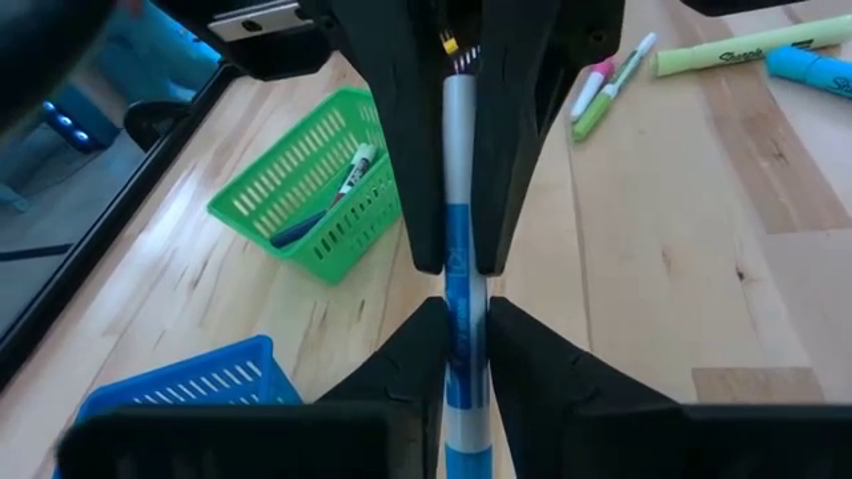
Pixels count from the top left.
How far would the fingers have to move in a straight line to touch the pink marker seen at <593, 87>?
A. 0.837 metres B. 0.491 metres C. 0.169 metres D. 0.288 metres
Answer: D
Left or right of the gripper: the green marker seen at <587, 121>?
A. right B. left
Answer: A
Would moving the gripper 0.4 metres in its pointing direction leave it still before the green marker seen at <587, 121>?
A. Yes B. No
Answer: B
How big a vertical shift, in the gripper's frame, aims the gripper at the blue marker seen at <466, 430>?
Answer: down 0.019 metres
